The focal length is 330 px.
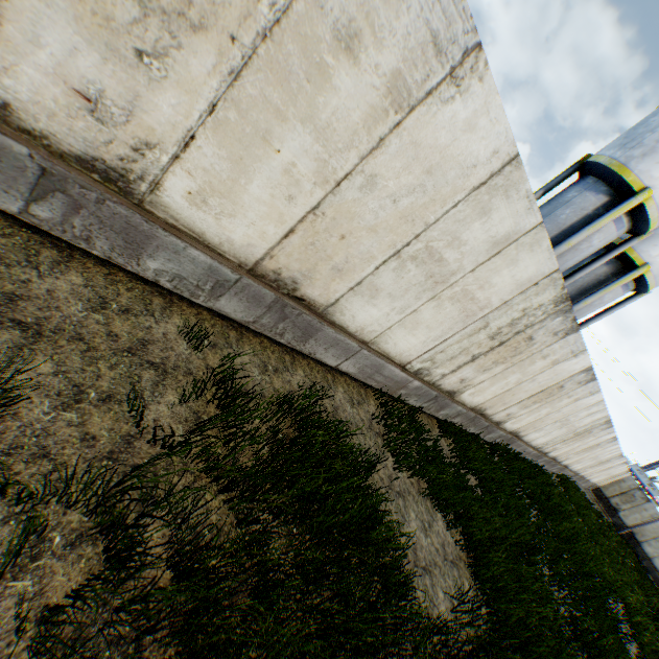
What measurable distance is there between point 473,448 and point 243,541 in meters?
7.40

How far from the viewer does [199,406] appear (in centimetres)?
332

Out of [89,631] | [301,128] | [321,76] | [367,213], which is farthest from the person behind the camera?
[367,213]

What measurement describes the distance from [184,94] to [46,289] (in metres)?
1.95

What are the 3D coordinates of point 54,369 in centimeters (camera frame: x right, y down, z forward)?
(-207, 30, 251)

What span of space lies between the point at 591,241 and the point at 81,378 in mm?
18355

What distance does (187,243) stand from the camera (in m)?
3.37

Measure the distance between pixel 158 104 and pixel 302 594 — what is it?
397 cm

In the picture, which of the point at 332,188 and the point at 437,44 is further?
the point at 332,188

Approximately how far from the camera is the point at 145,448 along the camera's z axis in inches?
106

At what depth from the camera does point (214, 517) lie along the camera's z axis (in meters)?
2.78

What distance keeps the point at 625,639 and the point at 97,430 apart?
16.7 metres

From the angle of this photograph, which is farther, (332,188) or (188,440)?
(332,188)

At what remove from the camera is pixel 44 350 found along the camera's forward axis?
2531mm

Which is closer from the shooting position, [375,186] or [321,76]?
[321,76]

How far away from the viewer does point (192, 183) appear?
118 inches

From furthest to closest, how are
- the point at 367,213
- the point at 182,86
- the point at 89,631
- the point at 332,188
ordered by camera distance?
the point at 367,213 > the point at 332,188 > the point at 182,86 > the point at 89,631

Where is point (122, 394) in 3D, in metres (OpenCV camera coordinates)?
(-1.73, 0.55, 2.80)

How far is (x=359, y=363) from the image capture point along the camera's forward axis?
228 inches

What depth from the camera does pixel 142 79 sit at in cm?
239

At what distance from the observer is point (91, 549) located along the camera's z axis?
2.07m

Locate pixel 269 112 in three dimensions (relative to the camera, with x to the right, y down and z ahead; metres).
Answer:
(-0.48, -1.76, 2.72)

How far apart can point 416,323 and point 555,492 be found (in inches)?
599
